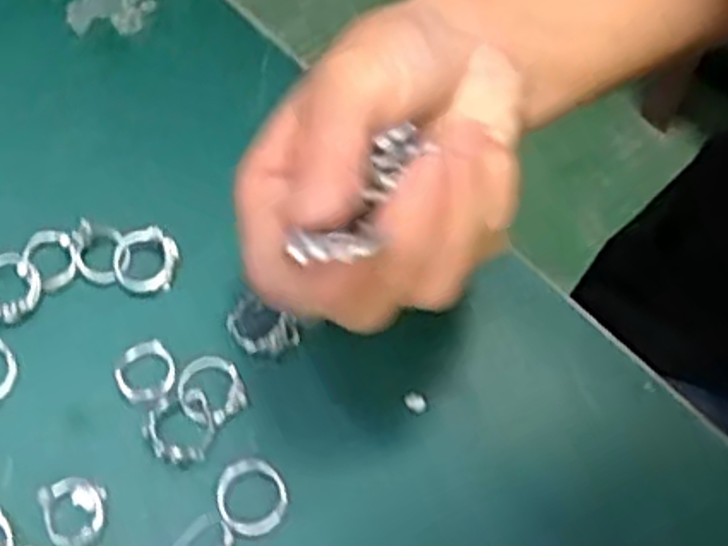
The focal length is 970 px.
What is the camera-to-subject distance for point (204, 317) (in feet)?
1.077

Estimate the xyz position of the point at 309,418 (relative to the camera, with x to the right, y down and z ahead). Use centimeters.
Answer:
(-1.8, 4.7, 31.2)

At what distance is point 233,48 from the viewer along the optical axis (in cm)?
37.4

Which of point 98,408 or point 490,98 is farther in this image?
point 98,408

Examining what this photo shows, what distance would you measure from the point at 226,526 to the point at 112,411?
57 millimetres

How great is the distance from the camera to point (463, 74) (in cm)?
27.6

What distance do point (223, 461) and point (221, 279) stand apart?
64 mm

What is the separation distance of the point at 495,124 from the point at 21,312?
6.72 inches

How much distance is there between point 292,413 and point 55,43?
18.1 centimetres

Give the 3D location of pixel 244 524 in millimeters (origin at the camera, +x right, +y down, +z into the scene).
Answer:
(-38, 78, 297)

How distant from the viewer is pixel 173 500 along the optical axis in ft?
0.995

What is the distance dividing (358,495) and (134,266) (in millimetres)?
111

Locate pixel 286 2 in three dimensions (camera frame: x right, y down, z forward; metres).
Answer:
(-0.100, -0.344, 1.240)

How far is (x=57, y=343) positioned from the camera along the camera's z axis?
326 millimetres

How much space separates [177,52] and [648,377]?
0.695 feet

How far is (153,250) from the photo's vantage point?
1.095 ft

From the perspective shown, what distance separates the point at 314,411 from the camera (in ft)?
1.026

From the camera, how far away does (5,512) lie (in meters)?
0.299

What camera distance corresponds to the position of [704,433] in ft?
1.017

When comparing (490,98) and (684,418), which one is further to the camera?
(684,418)
